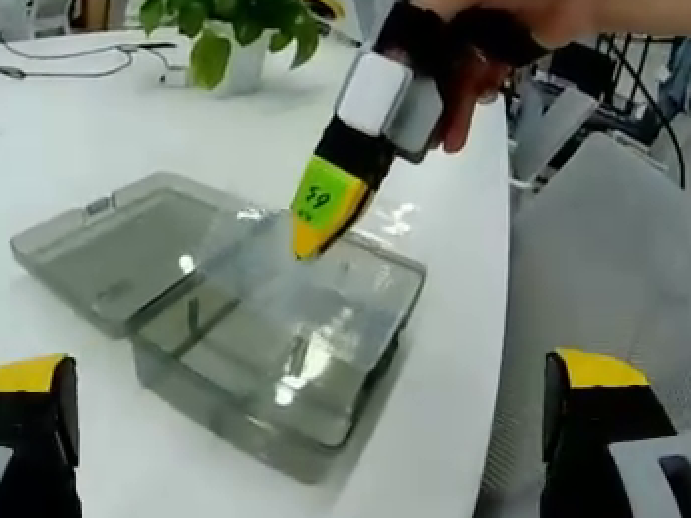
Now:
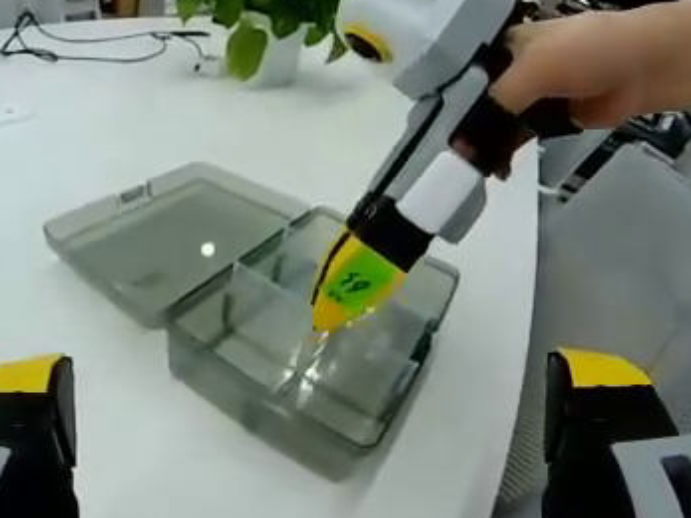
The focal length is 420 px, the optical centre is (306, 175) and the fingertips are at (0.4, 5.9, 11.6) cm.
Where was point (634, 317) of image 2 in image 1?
[613, 305]
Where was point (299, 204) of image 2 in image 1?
[262, 209]
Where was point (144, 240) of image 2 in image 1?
[110, 251]
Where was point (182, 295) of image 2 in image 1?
[144, 304]
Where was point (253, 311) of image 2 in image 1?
[218, 317]
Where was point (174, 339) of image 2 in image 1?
[140, 348]
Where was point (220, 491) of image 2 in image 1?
[193, 496]
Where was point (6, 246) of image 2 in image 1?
out of view
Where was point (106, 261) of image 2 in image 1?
[73, 274]
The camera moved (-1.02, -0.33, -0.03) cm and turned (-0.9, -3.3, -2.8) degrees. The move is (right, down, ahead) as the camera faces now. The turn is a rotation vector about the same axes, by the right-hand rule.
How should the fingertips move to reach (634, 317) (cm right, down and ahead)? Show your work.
Same point in image 1: (613, 305)
Lens distortion: too large to triangulate
Depth by eye ≈ 22.3 cm
Right of the camera ≈ 23.9 cm
Down from the camera ≈ 10.4 cm
From the fingertips = (right, down, depth) − fingertips = (23.9, 10.4, 22.3) − (0.4, 5.9, 11.6) = (23.5, 4.5, 10.7) cm
Would closing now pinch that exact spot? no
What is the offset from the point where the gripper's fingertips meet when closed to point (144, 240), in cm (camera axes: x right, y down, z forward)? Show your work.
Same point in image 1: (110, 251)
Lens distortion: too large to triangulate
Depth by eye ≈ 25.9 cm
Right of the camera ≈ -10.6 cm
Down from the camera ≈ 4.2 cm
From the fingertips = (right, down, depth) − fingertips = (-10.6, 4.2, 25.9) − (0.4, 5.9, 11.6) = (-11.0, -1.7, 14.3) cm
Would closing now pinch that exact spot? no
